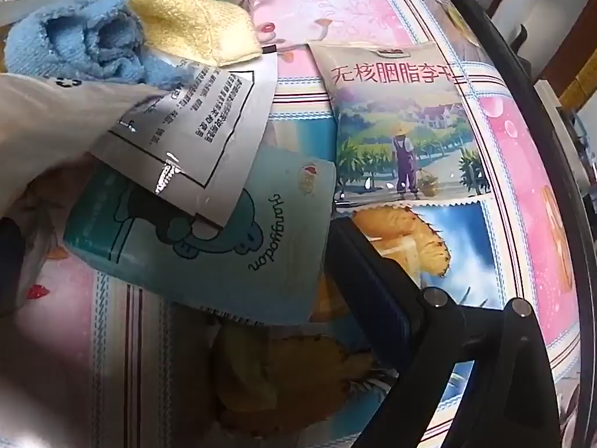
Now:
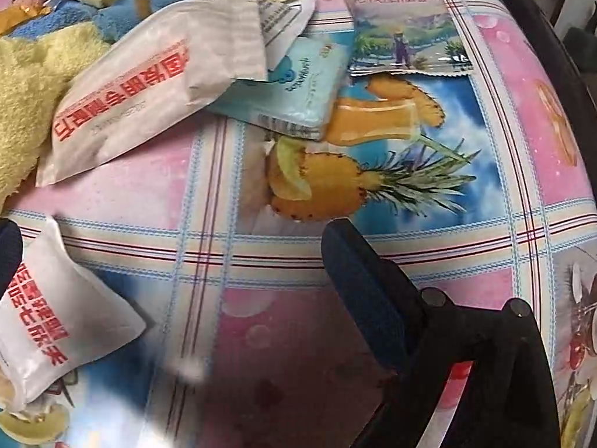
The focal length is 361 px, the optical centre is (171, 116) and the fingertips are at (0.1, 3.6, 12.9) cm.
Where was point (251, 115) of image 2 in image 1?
[188, 303]
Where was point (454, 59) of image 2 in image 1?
[470, 177]
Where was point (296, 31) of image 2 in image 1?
[255, 133]
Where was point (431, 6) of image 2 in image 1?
[441, 91]
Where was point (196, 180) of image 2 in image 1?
[105, 388]
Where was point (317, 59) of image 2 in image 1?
[295, 197]
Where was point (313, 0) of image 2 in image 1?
[274, 67]
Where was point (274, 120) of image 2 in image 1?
[228, 315]
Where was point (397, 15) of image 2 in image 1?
[399, 105]
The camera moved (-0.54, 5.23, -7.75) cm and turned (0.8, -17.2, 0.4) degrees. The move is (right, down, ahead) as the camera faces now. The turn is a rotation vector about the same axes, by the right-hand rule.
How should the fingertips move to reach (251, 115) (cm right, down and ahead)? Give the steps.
Match in image 1: (188, 303)
Lens distortion: large, but it mostly cancels out here
Corrected for the turn = (188, 303) rotated by (-0.8, 17.2, -0.4) degrees = (304, 321)
Disparity in y = 321 - 115 = 206 px
Pixels from centre = 321 - 116 = 205 px
Depth = (focal length * move down - pixels from centre * move ahead) / disparity = (361 * 5.23 - 205 * (-7.75)) / 206 = (1888.03 - (-1588.75)) / 206 = 3476.78 / 206 = 16.9 cm
Right of the camera = (x - centre x) * depth / focal length = (251 - 171) * 16.9 / 361 = 3.7 cm
Down from the camera = (y - centre y) * depth / focal length = (115 - 116) * 16.9 / 361 = 0.0 cm
Offset = (right, down, depth) - fingertips = (3.7, 0.0, 16.9) - (0.1, 3.6, 12.9) = (3.6, -3.6, 4.0) cm
Between the fingers? no
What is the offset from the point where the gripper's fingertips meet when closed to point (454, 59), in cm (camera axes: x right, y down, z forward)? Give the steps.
Match in image 1: (470, 177)
Lens distortion: too large to triangulate
Estimated depth ~ 14.0 cm
Right of the camera ~ 14.4 cm
Down from the camera ~ -2.9 cm
Offset = (right, down, depth) - fingertips = (14.4, -2.9, 14.0) - (0.1, 3.6, 12.9) = (14.3, -6.5, 1.1) cm
Between the fingers? no
